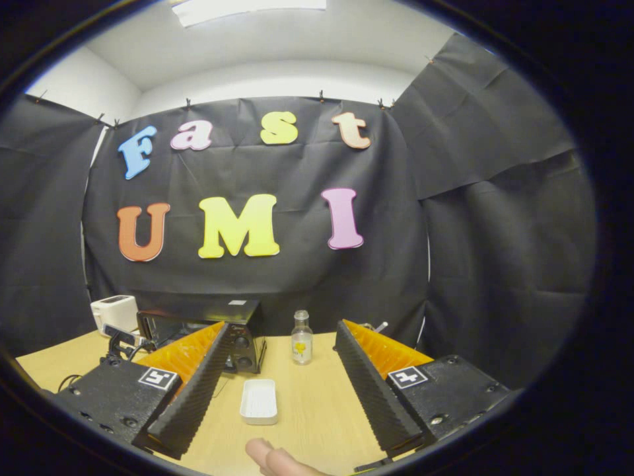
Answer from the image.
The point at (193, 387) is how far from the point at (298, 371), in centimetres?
Just about 57 cm.
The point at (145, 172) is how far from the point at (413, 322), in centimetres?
Just about 169 cm.
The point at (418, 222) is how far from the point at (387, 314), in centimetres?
Just about 55 cm.
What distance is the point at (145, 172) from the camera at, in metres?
The camera is 0.79 m from the point at (145, 172).
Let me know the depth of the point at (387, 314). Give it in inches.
Its depth is about 38 in.
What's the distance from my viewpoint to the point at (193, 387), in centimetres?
6 cm or so.
